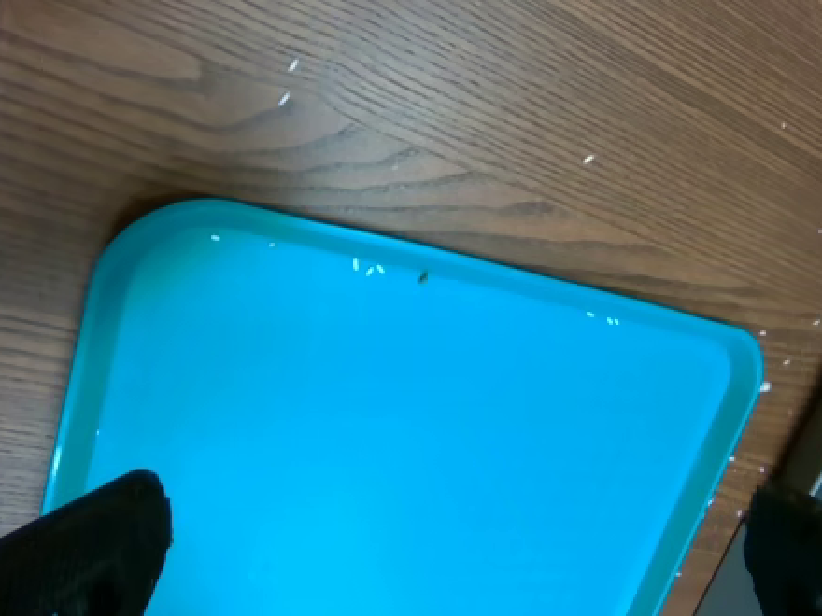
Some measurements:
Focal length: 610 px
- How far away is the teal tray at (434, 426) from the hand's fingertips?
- Around 252mm, I'd say.
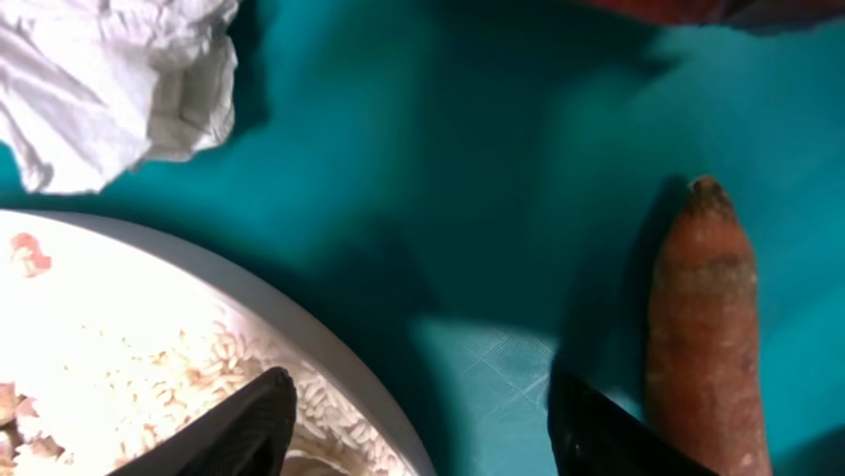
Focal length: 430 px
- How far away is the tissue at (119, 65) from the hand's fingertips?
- Around 79mm, I'd say.
